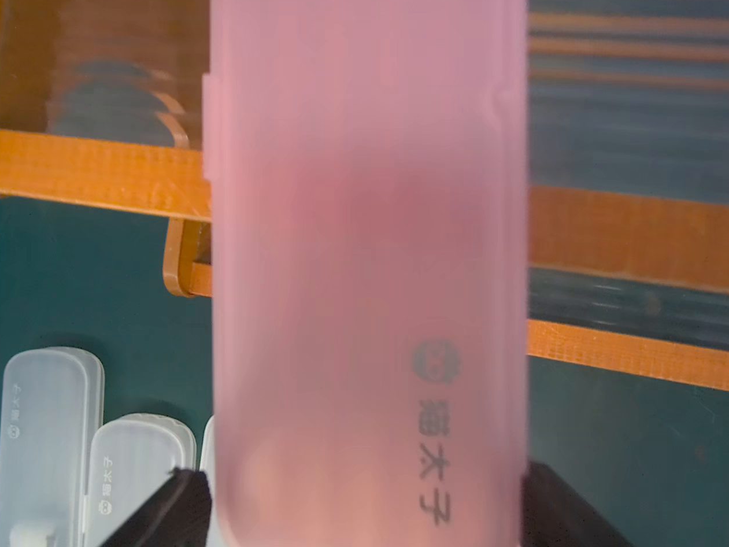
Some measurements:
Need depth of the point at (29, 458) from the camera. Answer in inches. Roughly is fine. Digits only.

11

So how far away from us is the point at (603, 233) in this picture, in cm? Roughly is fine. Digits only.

10

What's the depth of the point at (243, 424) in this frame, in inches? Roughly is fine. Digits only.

3

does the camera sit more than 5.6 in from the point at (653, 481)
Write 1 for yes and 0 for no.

1

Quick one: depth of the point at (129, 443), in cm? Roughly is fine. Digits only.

27

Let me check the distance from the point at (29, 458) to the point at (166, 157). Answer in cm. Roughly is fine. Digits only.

31

